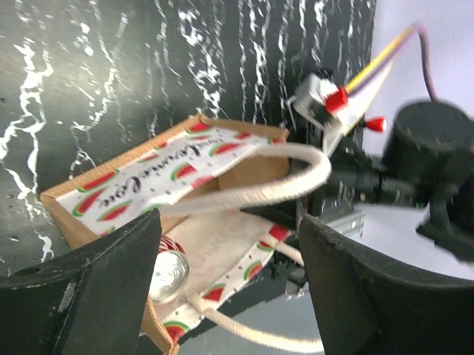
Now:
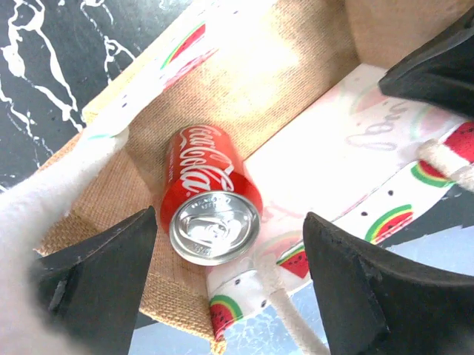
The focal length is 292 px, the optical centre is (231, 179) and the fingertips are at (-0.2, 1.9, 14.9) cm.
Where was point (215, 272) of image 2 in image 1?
[161, 309]
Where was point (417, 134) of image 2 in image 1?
[255, 229]
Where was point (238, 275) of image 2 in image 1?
[175, 309]
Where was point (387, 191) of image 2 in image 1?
[248, 255]
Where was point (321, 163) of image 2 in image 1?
[209, 244]
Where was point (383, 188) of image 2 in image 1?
[246, 254]
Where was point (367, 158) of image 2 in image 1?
[236, 241]
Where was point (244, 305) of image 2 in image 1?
[186, 322]
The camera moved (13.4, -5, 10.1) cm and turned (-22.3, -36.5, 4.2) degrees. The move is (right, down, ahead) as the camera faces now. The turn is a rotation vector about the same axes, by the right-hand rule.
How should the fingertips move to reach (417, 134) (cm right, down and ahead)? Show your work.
In image 1: (255, 229)
Lens distortion: small
Without the rotation = (255, 229) rotated by (22.3, 36.5, -4.2) degrees = (492, 95)
Disparity in x = 492 - 417 = 75 px
Pixels from centre = 492 - 231 = 261 px
Depth = (focal length × move right - pixels from centre × move ahead) / disparity = (292 × 13.4 - 261 × 10.1) / 75 = (3912.8 - 2636.1) / 75 = 1276.7 / 75 = 17.0 cm
Right of the camera = (x - centre x) × depth / focal length = (417 - 231) × 17.0 / 292 = 10.8 cm
Down from the camera = (y - centre y) × depth / focal length = (134 - 179) × 17.0 / 292 = -2.6 cm
Offset = (right, down, depth) - fingertips = (10.8, -2.6, 17.0) - (-0.2, 1.9, 14.9) = (11.0, -4.5, 2.1) cm
Between the fingers? no
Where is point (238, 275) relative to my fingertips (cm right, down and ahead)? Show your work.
In image 1: (175, 309)
Lens distortion: small
Without the rotation = (175, 309) rotated by (22.3, 36.5, -4.2) degrees = (376, 187)
Disparity in x = 376 - 238 = 138 px
Pixels from centre = 376 - 231 = 145 px
Depth = (focal length × move right - pixels from centre × move ahead) / disparity = (292 × 13.4 - 145 × 10.1) / 138 = (3912.8 - 1464.5) / 138 = 2448.3 / 138 = 17.7 cm
Right of the camera = (x - centre x) × depth / focal length = (238 - 231) × 17.7 / 292 = 0.4 cm
Down from the camera = (y - centre y) × depth / focal length = (275 - 179) × 17.7 / 292 = 5.8 cm
Offset = (right, down, depth) - fingertips = (0.4, 5.8, 17.7) - (-0.2, 1.9, 14.9) = (0.6, 3.9, 2.8) cm
Between the fingers? no
